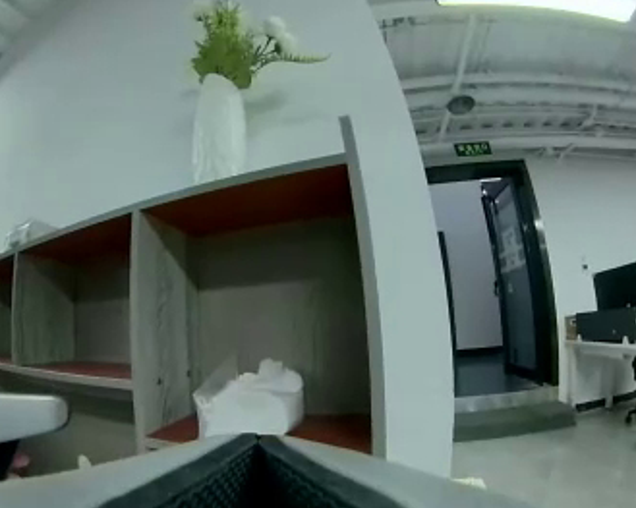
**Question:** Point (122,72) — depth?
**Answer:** 57.5 cm.

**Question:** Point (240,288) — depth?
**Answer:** 39.6 cm.

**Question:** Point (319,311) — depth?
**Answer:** 37.2 cm.

